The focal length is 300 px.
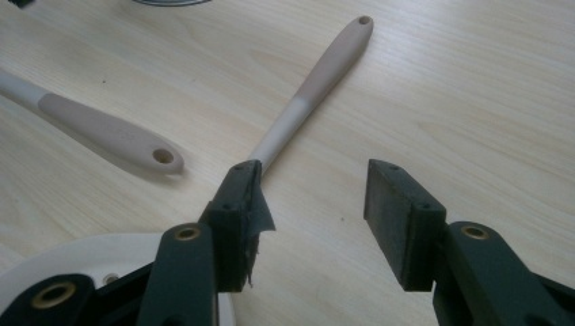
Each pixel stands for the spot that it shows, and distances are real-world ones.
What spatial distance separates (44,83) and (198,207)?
0.17m

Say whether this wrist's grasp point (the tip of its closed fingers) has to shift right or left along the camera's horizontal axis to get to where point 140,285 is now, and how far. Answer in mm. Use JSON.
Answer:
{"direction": "left", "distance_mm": 41}

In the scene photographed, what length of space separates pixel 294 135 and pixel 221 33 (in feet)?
0.41

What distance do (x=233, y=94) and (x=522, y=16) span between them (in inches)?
10.85

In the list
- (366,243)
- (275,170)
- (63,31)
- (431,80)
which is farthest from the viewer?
(63,31)

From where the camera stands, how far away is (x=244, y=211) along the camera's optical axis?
0.08 metres

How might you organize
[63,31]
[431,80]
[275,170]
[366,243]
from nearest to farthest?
[366,243], [275,170], [431,80], [63,31]

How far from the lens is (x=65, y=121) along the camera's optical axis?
7.71 inches

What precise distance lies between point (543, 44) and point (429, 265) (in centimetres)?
28.7

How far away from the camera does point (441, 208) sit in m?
0.07

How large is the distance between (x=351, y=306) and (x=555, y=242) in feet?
0.41

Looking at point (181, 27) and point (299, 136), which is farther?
point (181, 27)

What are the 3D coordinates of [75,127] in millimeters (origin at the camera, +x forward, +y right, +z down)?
(193, -139, -23)

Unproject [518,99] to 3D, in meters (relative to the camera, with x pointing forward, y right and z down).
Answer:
(0.221, 0.175, -0.048)

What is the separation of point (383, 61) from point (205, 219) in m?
0.22

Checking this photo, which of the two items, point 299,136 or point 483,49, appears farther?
point 483,49

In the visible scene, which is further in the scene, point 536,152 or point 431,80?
point 431,80

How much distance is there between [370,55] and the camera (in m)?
0.24

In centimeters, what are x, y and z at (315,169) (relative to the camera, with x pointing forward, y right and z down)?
(19.1, 1.8, 0.4)

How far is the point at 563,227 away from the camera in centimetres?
17.3

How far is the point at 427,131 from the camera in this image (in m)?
0.21

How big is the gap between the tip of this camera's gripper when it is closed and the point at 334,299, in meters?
0.08

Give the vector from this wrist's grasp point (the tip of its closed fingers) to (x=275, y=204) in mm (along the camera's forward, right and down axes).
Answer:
(66, -15, 19)

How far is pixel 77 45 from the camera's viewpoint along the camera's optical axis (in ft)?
0.81

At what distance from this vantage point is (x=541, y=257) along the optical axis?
16.4 cm

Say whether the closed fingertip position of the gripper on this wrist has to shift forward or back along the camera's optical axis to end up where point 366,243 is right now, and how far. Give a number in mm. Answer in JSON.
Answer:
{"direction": "forward", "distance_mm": 55}

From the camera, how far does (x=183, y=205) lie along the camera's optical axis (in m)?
0.18
